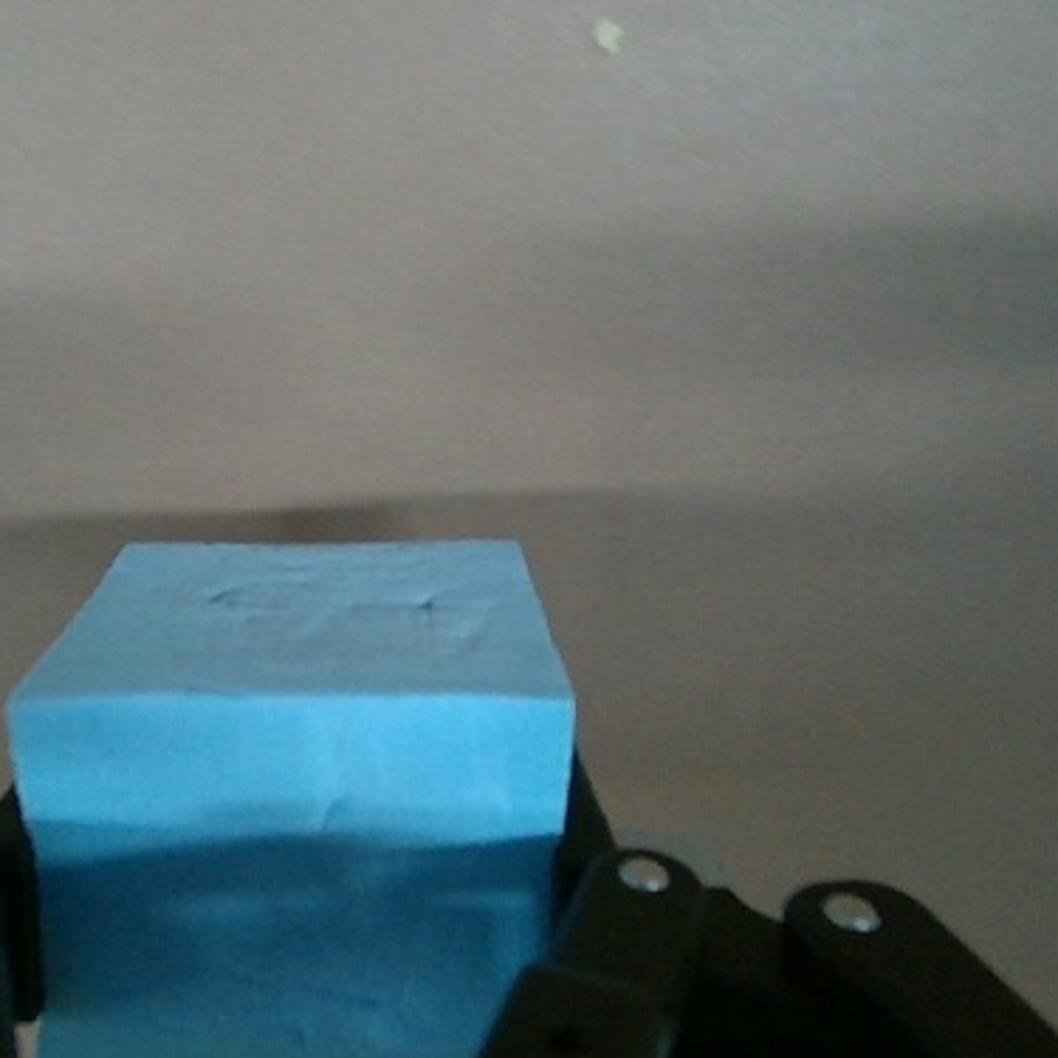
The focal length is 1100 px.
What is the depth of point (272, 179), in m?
0.21
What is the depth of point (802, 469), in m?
0.22
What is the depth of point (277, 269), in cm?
20.9
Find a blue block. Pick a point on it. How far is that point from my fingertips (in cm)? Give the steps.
Where the fingertips would meet: pixel (315, 809), depth: about 16.4 cm
Blue block: pixel (292, 757), depth: about 11.7 cm
Ahead = object depth - fingertip depth = 11.7 - 16.4 = -4.7 cm
Right of the fingertips: about 0.0 cm
Down from the fingertips: about -2.4 cm
Total distance = sqrt(ahead^2 + right^2 + down^2) = sqrt((-4.7)^2 + 0.0^2 + (-2.4)^2) = 5.3 cm
